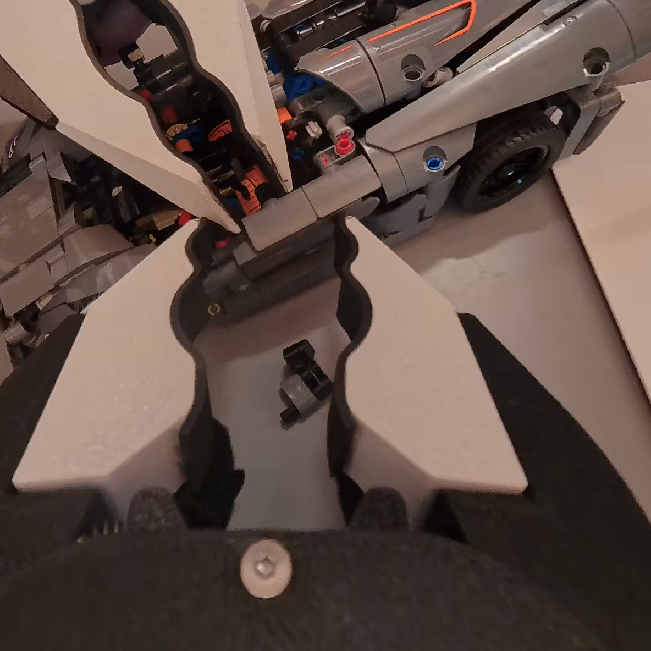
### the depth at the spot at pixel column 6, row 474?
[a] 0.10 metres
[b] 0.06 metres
[b]

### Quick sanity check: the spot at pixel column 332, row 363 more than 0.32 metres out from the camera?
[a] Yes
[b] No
[b]

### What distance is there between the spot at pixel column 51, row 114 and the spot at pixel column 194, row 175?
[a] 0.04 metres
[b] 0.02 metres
[a]

